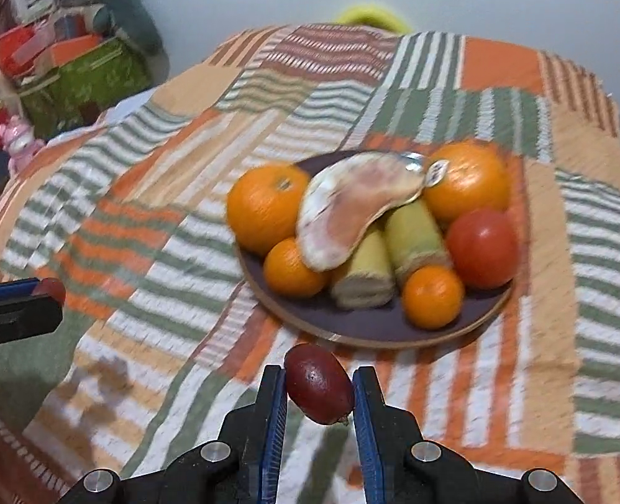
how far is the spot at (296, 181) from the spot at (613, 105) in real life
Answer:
~19.3in.
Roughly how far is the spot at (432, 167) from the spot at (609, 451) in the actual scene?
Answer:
~8.3in.
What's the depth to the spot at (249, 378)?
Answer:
~7.9in.
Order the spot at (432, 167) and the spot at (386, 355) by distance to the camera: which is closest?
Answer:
The spot at (386, 355).
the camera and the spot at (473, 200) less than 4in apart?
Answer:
No.
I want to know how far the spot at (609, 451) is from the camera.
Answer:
~5.5in.
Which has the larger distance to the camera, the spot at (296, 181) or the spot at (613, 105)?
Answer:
The spot at (613, 105).
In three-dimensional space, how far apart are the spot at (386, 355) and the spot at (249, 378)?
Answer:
~3.0in.
